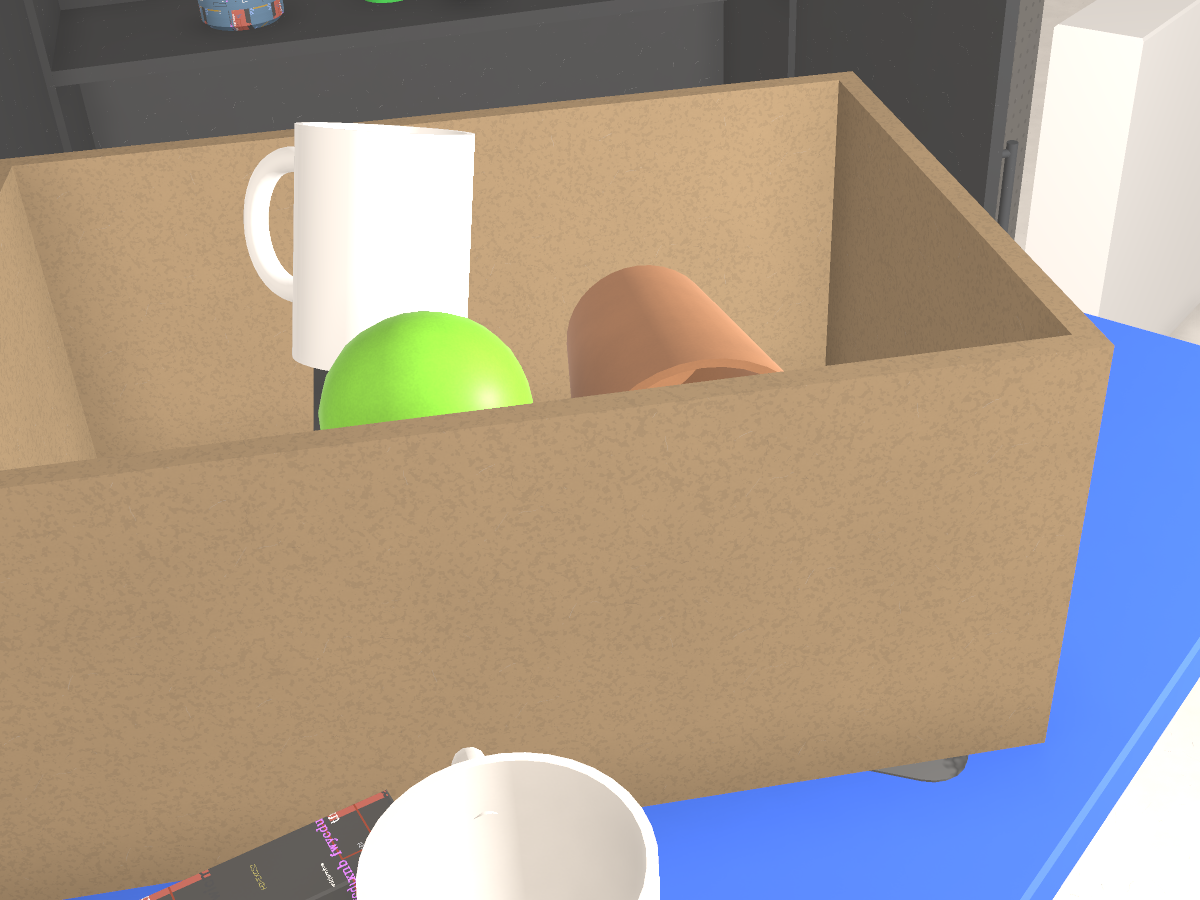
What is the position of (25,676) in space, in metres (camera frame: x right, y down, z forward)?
(-0.176, 0.070, 0.441)

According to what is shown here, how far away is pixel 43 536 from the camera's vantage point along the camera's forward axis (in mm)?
415

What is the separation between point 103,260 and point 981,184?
3.048 ft

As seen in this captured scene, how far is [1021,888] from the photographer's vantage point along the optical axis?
0.48 metres

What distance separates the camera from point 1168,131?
219.0cm

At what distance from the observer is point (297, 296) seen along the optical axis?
545 mm

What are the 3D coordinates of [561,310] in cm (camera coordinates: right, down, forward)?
(-1.8, -6.7, 68.7)

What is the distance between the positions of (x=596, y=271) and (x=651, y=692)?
25.4 cm

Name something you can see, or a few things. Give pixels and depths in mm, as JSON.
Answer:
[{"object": "mug", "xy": [365, 228], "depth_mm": 522}]

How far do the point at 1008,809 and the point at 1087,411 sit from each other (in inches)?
5.97

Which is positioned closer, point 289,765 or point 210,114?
point 289,765

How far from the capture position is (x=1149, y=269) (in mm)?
2346

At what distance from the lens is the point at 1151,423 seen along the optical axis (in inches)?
27.99

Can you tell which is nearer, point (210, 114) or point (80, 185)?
point (80, 185)

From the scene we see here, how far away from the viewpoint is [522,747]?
1.615ft

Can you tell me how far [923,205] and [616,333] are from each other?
0.14m

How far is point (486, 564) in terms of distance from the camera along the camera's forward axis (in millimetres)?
447

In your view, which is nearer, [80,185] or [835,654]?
[835,654]
